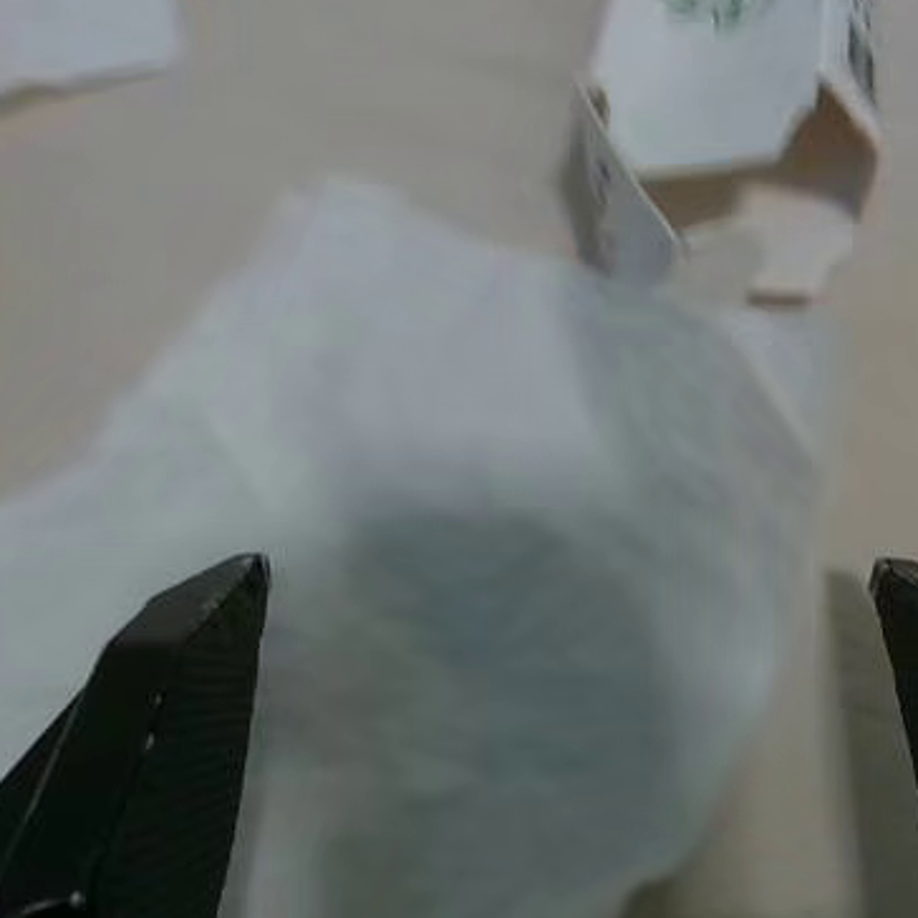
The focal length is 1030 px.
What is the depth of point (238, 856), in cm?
11.2
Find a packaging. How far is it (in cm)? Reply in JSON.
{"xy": [727, 150], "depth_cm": 12.7}
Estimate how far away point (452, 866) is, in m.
0.110
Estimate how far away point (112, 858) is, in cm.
6.8
